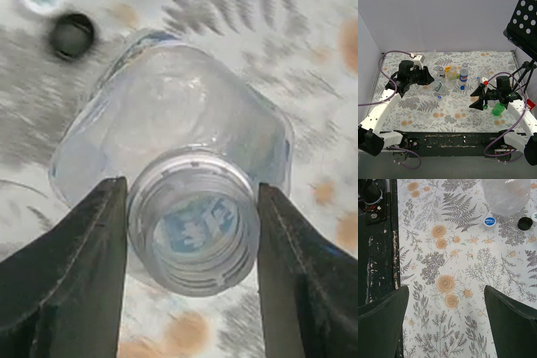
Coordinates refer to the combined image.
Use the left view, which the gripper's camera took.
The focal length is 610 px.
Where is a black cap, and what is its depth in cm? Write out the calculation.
Position in the image: (73, 34)
Endpoints: (60, 58), (83, 14)
Span in the image = √((83 - 60)² + (58 - 14)²) = 50 px
Physical span ≈ 3.1 cm
Distance from the camera = focal length × physical span / span in the image = 610 × 3.1 / 50 = 37.8 cm
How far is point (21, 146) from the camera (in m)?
0.364
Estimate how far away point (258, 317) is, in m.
0.415
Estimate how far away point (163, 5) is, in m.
0.411
